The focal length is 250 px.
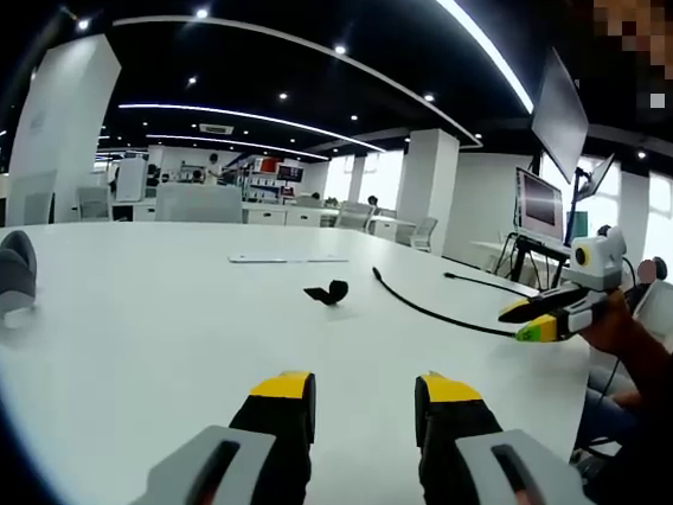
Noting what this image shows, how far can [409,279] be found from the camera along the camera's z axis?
0.552 metres

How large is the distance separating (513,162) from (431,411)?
18.645ft

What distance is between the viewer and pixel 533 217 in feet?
2.169

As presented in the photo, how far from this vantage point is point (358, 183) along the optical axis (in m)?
6.069

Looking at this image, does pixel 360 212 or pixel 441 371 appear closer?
pixel 441 371

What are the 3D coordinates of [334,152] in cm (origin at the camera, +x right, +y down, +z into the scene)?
(-7.8, -255.5, 605.9)

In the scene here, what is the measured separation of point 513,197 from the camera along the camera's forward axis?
405.5 cm

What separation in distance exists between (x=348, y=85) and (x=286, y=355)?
4.052 meters

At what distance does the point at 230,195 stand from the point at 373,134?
4.963 meters

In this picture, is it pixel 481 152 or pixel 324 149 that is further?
pixel 324 149

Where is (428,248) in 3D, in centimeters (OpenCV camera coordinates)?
(146.2, -6.8, 381.3)

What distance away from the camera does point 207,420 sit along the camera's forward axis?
129 mm

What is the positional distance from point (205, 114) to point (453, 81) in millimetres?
4981

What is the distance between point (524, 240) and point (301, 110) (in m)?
4.913

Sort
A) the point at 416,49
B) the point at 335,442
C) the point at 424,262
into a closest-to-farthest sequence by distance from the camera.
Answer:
the point at 335,442
the point at 424,262
the point at 416,49

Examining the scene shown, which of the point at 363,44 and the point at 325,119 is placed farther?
the point at 325,119

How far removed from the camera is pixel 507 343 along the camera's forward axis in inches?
10.77

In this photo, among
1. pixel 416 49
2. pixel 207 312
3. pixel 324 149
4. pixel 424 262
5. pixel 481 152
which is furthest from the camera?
pixel 324 149

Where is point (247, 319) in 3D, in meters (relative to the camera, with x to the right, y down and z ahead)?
(-0.110, 0.080, 0.283)

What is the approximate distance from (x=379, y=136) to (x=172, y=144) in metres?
5.484

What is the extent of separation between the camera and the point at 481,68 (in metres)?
1.986

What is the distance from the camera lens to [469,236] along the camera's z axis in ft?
16.195

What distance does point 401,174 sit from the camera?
5705mm
